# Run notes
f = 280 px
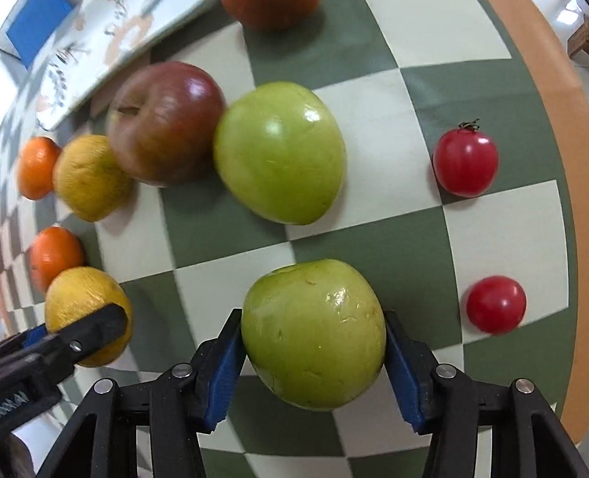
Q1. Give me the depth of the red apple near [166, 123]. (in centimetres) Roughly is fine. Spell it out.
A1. Eleven centimetres.

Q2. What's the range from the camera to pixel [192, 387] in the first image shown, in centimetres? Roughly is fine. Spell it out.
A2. Seven centimetres.

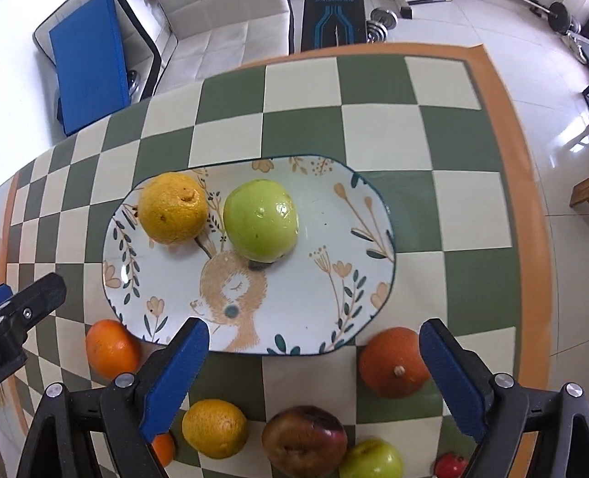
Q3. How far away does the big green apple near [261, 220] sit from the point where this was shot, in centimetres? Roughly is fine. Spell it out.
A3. Nineteen centimetres.

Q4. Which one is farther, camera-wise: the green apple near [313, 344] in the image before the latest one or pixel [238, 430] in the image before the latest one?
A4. Pixel [238, 430] in the image before the latest one.

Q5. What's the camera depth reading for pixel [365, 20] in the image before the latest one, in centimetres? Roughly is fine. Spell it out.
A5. Twelve centimetres.

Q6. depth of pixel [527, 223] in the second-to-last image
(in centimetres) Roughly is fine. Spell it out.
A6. Eleven centimetres.

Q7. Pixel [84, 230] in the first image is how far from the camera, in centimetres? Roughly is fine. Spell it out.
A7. Twenty centimetres.

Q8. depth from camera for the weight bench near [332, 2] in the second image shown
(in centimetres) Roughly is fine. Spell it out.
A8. Ninety-six centimetres.

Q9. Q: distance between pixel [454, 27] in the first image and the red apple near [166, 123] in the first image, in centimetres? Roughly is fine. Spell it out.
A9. Sixteen centimetres.

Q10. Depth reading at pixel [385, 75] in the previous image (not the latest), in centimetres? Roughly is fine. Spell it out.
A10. Twelve centimetres.

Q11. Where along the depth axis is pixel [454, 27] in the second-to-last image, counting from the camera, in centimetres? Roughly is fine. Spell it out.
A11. Eleven centimetres.

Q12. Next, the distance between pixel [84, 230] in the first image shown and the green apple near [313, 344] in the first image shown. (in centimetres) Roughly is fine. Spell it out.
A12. Twenty-three centimetres.

